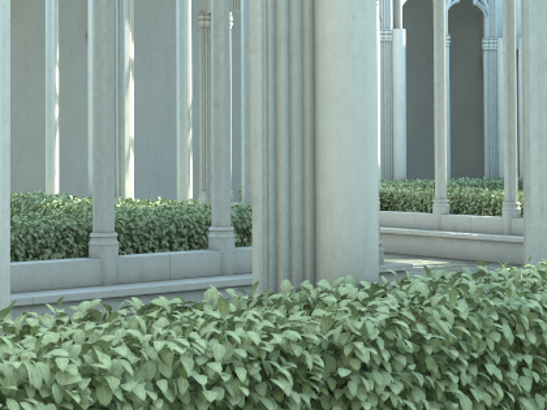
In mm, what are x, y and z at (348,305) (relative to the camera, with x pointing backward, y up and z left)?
(-4739, -404, -302)

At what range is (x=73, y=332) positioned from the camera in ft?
12.7

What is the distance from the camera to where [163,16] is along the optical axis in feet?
83.4

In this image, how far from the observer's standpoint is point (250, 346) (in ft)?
12.5

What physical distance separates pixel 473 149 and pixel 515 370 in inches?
1103

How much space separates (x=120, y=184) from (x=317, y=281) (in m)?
10.3

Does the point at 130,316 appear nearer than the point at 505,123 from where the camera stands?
Yes

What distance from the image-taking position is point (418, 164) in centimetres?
3077

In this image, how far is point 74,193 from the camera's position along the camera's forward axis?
951 inches

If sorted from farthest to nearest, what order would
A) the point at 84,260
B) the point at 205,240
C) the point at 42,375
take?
the point at 205,240 > the point at 84,260 > the point at 42,375

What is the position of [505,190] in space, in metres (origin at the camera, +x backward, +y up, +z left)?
(-16.06, 0.21, -3.19)

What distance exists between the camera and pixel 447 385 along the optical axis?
434cm

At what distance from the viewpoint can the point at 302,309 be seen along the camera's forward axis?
4.56m

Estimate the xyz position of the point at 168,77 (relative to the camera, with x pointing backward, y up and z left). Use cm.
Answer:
(-2558, 285, 234)

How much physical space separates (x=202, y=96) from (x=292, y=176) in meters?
16.1

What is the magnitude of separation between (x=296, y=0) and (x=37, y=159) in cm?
1910

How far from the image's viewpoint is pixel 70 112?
24.0m

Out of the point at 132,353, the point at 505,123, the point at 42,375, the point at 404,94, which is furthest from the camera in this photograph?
the point at 404,94

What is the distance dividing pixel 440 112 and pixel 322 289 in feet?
41.0

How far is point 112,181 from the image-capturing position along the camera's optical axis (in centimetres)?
1001

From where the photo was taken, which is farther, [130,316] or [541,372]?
[541,372]

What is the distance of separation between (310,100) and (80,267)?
16.6 feet

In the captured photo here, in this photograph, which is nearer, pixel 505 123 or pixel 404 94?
pixel 505 123
